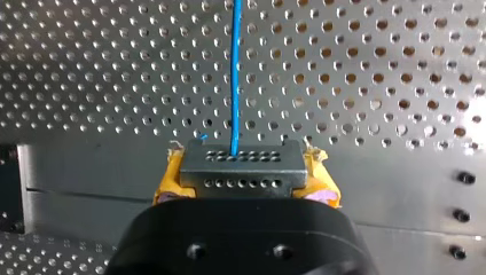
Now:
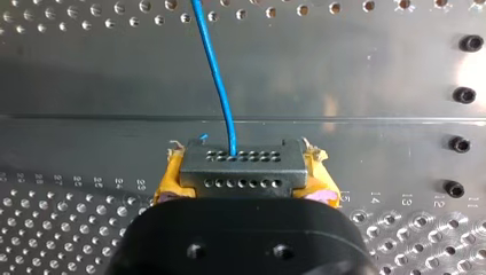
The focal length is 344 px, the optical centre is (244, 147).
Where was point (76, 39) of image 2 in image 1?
[146, 141]
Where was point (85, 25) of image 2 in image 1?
[155, 131]
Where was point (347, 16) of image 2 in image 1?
[369, 147]
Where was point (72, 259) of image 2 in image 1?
out of view
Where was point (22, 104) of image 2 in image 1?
[93, 186]
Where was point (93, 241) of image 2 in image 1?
out of view
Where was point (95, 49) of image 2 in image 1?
[162, 150]
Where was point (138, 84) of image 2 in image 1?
hidden
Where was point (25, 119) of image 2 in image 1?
[94, 199]
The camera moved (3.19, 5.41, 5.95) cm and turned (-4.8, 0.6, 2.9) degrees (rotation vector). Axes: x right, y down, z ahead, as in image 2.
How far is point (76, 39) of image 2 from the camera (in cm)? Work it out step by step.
In image 1: (146, 141)
Lens distortion: small
Without the rotation = (146, 141) rotated by (4.8, -0.6, -2.9) degrees = (141, 117)
Shift in y = 117 − 39 = 78 px
Pixels from centre = 117 − 147 = -30 px
Depth = (focal length × move down − pixels from centre × move ahead) / shift = (344 × 5.41 − (-30) × 5.95) / 78 = (1861.04 − (-178.5)) / 78 = 2039.54 / 78 = 26.1 cm
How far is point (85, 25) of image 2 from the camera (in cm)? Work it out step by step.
In image 1: (155, 131)
Lens distortion: small
Without the rotation = (155, 131) rotated by (4.8, -0.6, -2.9) degrees = (149, 107)
Shift in y = 107 − 25 = 82 px
Pixels from centre = 107 − 147 = -40 px
Depth = (focal length × move down − pixels from centre × move ahead) / shift = (344 × 5.41 − (-40) × 5.95) / 82 = (1861.04 − (-238)) / 82 = 2099.04 / 82 = 25.6 cm
